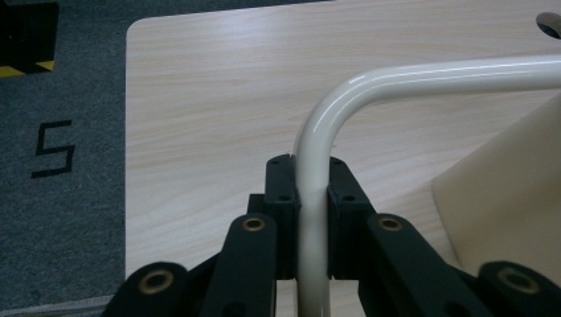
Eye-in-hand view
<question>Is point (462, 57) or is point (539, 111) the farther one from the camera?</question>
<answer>point (462, 57)</answer>
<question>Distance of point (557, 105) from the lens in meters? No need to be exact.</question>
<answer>0.16</answer>
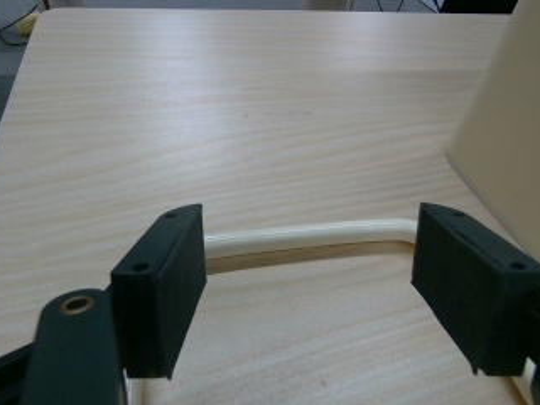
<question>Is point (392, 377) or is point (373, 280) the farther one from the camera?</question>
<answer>point (373, 280)</answer>
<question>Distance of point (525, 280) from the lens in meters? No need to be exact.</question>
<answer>0.07</answer>
